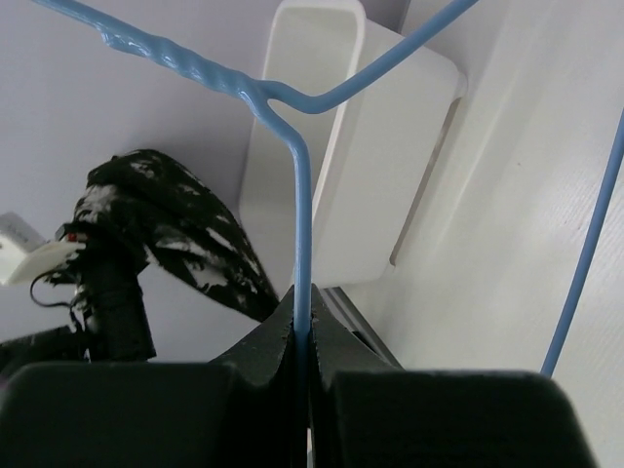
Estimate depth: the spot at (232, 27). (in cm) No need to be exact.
That's 54 centimetres.
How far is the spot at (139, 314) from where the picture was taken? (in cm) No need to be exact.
The spot at (139, 314) sits about 38 centimetres away.
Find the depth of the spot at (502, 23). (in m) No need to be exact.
It's 0.40 metres away.
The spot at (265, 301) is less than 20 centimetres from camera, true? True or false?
false
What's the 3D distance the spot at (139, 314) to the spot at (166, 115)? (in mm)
About 315 millimetres, straight-line.
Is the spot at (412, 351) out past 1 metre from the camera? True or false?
false
